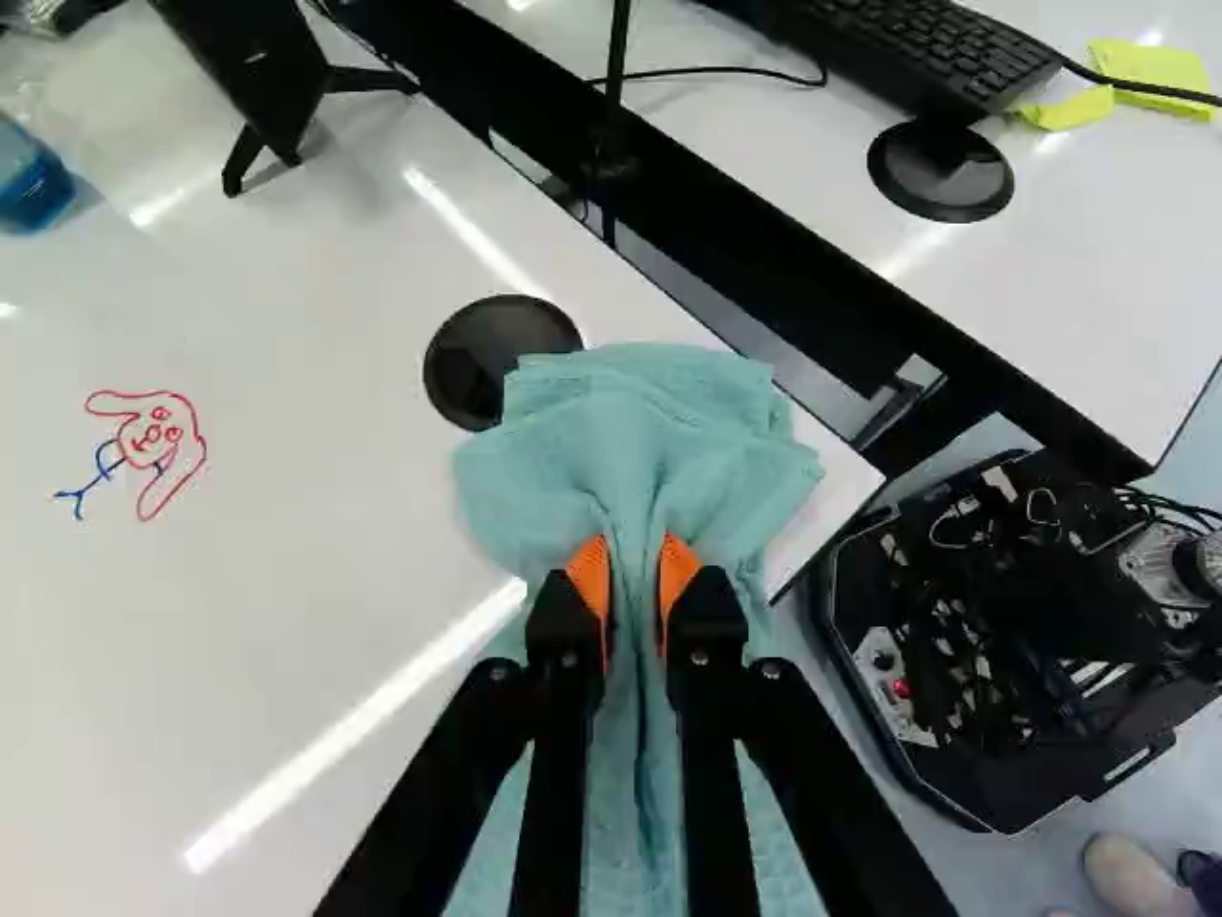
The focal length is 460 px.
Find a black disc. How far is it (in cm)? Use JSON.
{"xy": [468, 375], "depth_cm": 24.9}
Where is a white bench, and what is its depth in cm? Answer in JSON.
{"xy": [287, 629], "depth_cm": 20.9}
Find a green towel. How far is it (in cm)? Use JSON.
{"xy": [661, 447], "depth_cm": 20.5}
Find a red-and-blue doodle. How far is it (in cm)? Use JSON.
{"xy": [157, 438], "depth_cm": 24.5}
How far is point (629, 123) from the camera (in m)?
0.31
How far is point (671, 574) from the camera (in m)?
0.15
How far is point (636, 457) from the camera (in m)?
0.20
